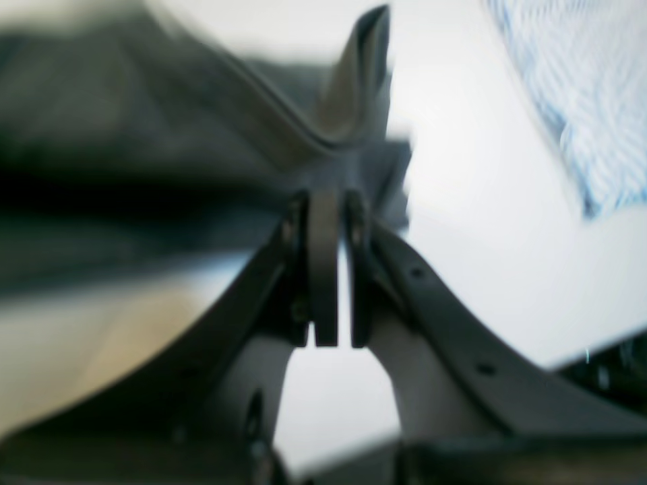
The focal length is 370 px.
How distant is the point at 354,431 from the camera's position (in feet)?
0.658

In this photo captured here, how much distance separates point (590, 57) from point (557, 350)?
37.8cm

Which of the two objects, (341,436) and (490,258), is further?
(490,258)

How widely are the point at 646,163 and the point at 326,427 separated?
47.6 cm

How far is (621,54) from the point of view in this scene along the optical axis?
48.8 centimetres

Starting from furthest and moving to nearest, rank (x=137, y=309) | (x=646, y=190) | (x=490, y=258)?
(x=646, y=190) > (x=490, y=258) > (x=137, y=309)

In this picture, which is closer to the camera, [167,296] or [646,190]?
[167,296]

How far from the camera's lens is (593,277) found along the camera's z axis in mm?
333

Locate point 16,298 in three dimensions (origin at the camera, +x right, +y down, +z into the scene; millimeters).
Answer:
(-125, 23, 152)

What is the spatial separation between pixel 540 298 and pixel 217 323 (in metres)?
0.302

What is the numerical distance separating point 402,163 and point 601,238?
0.238 meters

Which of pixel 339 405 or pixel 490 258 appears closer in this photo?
pixel 339 405

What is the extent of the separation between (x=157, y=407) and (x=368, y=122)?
9.07 inches

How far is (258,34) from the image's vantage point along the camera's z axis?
0.249 metres

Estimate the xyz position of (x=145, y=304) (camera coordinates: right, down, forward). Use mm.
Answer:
(-81, 28, 171)

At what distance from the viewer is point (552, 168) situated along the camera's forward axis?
351 mm

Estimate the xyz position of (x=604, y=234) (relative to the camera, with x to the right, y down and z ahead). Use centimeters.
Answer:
(28.0, -0.8, 35.9)

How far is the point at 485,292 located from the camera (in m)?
0.271

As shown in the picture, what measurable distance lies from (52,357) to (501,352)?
0.570 feet

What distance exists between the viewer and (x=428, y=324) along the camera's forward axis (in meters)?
0.068

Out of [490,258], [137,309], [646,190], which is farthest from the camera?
[646,190]

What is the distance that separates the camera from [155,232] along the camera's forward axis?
179 millimetres

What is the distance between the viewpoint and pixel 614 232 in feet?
1.210
